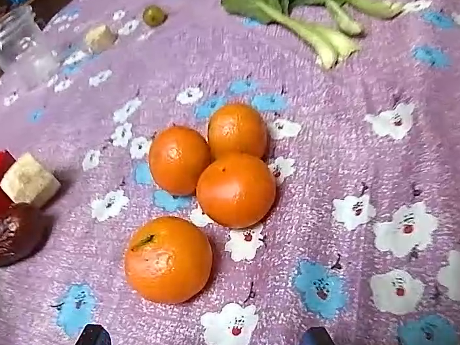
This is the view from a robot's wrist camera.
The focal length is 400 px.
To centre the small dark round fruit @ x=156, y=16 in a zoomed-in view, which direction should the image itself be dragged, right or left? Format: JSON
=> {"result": "right"}
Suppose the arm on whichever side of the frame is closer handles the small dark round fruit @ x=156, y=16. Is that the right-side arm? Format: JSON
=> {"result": "no"}
